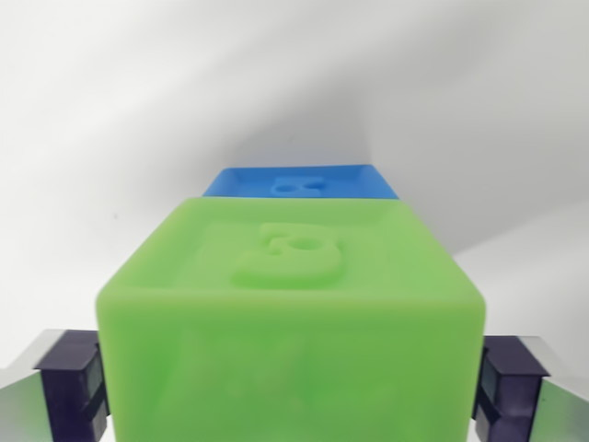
please estimate depth for point [187, 368]
Give it in metres. Round it. Digits only.

0.07

At what distance from the camera does point [283, 206] appear in metres? Round it. Digits only.

0.10

What's the z-distance of point [118, 369] from the camera in metres? Round it. Digits only.

0.07

